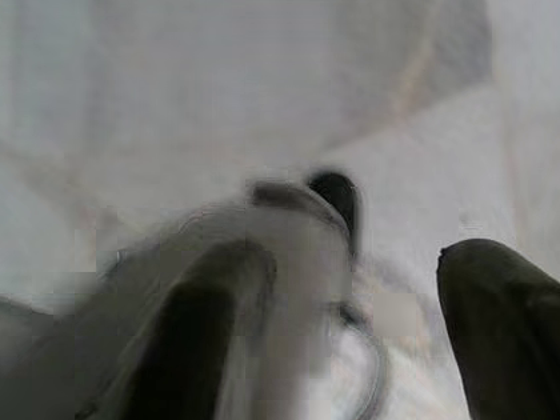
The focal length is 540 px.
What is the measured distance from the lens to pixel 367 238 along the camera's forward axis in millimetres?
601

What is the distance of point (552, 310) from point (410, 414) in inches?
23.63

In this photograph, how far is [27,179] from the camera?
2.186ft

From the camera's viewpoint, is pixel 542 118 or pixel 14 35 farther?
pixel 14 35

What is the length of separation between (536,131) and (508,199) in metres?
0.078

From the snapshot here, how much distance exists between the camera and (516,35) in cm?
55.3

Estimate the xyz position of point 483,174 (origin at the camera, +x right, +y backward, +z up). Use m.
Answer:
(0.221, -0.573, 0.039)

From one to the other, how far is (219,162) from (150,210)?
0.329ft

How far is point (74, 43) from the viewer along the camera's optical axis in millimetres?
639

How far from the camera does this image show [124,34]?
62.6cm

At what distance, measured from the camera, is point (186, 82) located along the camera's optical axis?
61.9cm

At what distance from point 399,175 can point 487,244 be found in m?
0.510

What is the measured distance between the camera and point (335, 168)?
599 mm

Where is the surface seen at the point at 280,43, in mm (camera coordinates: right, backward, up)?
(1, -597, 181)

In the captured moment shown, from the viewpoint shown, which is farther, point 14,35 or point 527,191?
point 14,35

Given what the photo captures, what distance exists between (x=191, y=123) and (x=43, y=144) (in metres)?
0.180

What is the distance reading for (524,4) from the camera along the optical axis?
549 mm

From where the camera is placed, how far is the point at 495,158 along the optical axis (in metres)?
0.569

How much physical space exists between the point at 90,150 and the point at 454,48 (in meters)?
0.423

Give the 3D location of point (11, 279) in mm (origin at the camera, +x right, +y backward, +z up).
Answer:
(-323, -684, -84)
